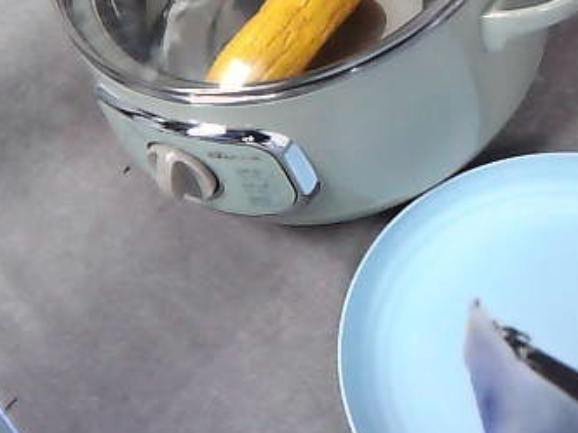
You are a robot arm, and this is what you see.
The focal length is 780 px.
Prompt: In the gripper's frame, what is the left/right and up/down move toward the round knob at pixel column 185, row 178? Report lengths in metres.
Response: The alignment correction needed for the round knob at pixel column 185, row 178 in the gripper frame is 0.020 m to the left and 0.061 m down.

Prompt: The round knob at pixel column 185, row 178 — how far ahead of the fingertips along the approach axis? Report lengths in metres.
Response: Approximately 0.243 m.

